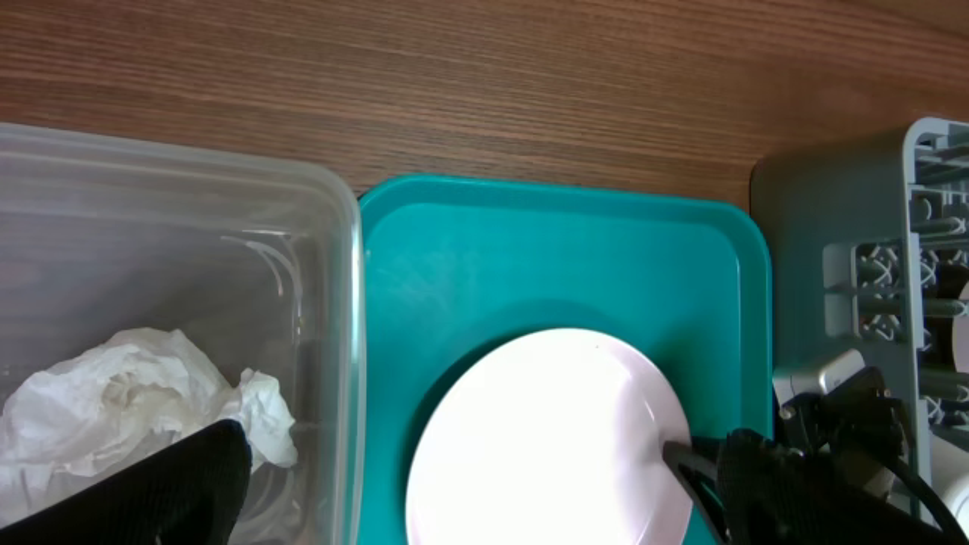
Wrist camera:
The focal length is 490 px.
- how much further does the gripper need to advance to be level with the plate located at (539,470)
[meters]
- Something like 0.148 m.
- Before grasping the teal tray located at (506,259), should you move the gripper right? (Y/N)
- Y
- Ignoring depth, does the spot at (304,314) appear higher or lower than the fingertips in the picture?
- The spot at (304,314) is higher in the picture.
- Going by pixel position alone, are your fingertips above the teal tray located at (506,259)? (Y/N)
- N.
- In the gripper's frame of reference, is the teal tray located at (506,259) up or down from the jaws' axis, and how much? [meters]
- The gripper should go 0.054 m down.
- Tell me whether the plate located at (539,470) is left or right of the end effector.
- Right for the plate located at (539,470).
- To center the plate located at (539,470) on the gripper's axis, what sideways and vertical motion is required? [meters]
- Shift 0.034 m right and 0.170 m down.
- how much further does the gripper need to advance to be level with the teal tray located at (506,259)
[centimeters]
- 20.7 cm from the fingertips.
